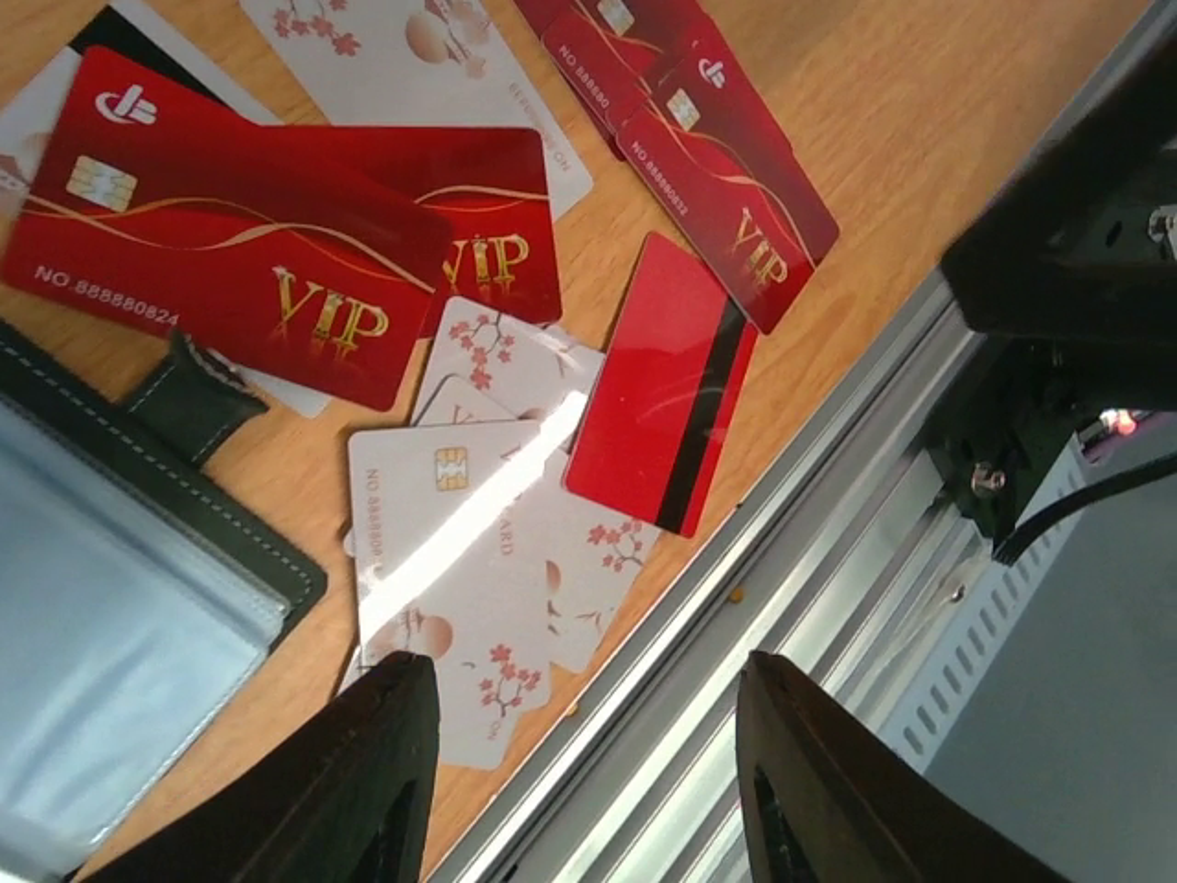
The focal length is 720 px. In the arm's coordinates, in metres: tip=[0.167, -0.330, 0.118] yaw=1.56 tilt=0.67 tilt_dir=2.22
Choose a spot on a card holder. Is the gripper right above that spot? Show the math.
Card holder: at (149, 593)
Going straight down, the gripper lands at: (375, 543)
Error right in the image: about -0.051 m
Error up in the image: about -0.005 m
Image right, in the arm's axes = (cos(yaw), sin(yaw)) = (cos(1.56), sin(1.56)) = (0.011, 1.000)
Image up, in the arm's axes = (-sin(yaw), cos(yaw)) = (-1.000, 0.011)
Move = error right * image right + error up * image up = -0.051 * (0.011, 1.000) + (-0.005) * (-1.000, 0.011) = (0.004, -0.051) m
Target = tip + move = (0.167, -0.330) + (0.004, -0.051) = (0.171, -0.381) m
Length of the move = sqrt(0.004^2 + (-0.051)^2) = 0.051 m
Lined up (within 0.02 m)? 0.051 >= 0.02, so no
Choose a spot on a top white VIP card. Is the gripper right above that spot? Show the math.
Top white VIP card: at (398, 63)
Going straight down, the gripper lands at: (375, 543)
Error right in the image: about 0.006 m
Error up in the image: about 0.121 m
Image right, in the arm's axes = (cos(yaw), sin(yaw)) = (cos(1.56), sin(1.56)) = (0.011, 1.000)
Image up, in the arm's axes = (-sin(yaw), cos(yaw)) = (-1.000, 0.011)
Move = error right * image right + error up * image up = 0.006 * (0.011, 1.000) + 0.121 * (-1.000, 0.011) = (-0.121, 0.007) m
Target = tip + move = (0.167, -0.330) + (-0.121, 0.007) = (0.046, -0.323) m
Length of the move = sqrt((-0.121)^2 + 0.007^2) = 0.121 m
Lined up (within 0.02 m)? 0.121 >= 0.02, so no
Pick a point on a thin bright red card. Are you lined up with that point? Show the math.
Thin bright red card: at (705, 142)
Going straight down, the gripper lands at: (375, 543)
Error right in the image: about 0.104 m
Error up in the image: about 0.119 m
Image right, in the arm's axes = (cos(yaw), sin(yaw)) = (cos(1.56), sin(1.56)) = (0.011, 1.000)
Image up, in the arm's axes = (-sin(yaw), cos(yaw)) = (-1.000, 0.011)
Move = error right * image right + error up * image up = 0.104 * (0.011, 1.000) + 0.119 * (-1.000, 0.011) = (-0.118, 0.105) m
Target = tip + move = (0.167, -0.330) + (-0.118, 0.105) = (0.049, -0.225) m
Length of the move = sqrt((-0.118)^2 + 0.105^2) = 0.158 m
Lined up (within 0.02 m)? 0.158 >= 0.02, so no
